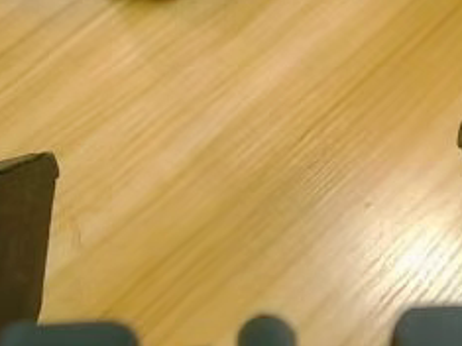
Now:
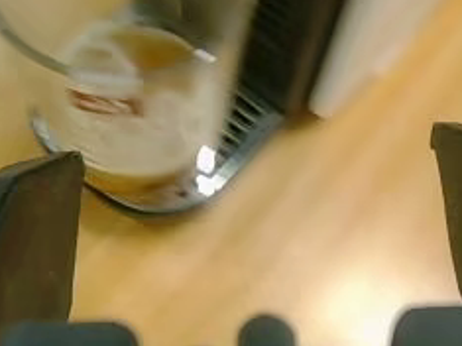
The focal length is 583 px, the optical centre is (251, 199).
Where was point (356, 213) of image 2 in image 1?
[316, 0]
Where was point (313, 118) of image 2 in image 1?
out of view
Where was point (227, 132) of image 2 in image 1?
out of view
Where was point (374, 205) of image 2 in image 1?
out of view
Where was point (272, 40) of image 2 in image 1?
out of view
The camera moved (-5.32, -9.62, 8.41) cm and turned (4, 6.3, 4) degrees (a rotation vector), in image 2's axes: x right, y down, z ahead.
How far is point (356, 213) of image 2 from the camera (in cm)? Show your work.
In image 1: (316, 0)
Lens distortion: small
With the camera's turn undone = (316, 0) rotated by (-4, -6.3, -4) degrees = (239, 44)
Parallax in y = 44 - 213 = -169 px
Pixels from centre = 44 - 199 = -155 px
Depth = (focal length * move down - pixels from centre * move ahead) / parallax = (583 * (-9.62) - (-155) * 8.41) / (-169) = (-5608.46 - (-1303.55)) / (-169) = -4304.91 / (-169) = 25.5 cm
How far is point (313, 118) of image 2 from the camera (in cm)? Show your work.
In image 1: out of view, so can't triangulate
Depth: about 27.1 cm
